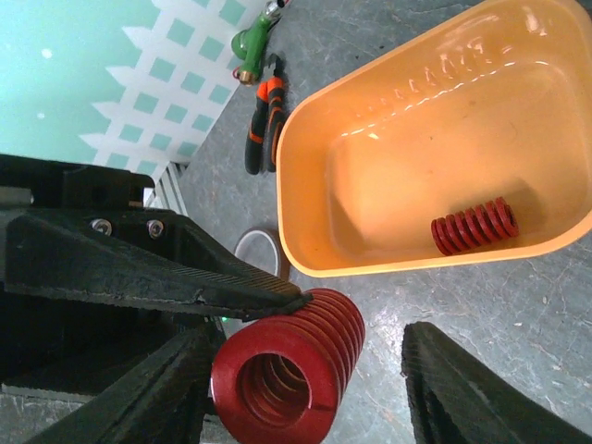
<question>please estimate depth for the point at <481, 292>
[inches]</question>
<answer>10.5 inches</answer>
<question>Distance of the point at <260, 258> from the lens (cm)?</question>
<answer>44.1 centimeters</answer>
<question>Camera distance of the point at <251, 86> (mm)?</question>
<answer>498 millimeters</answer>
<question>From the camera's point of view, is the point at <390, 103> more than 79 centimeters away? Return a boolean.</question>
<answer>false</answer>
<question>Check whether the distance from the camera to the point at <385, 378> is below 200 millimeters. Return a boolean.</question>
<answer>false</answer>
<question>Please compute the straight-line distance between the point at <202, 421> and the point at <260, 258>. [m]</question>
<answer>0.353 meters</answer>
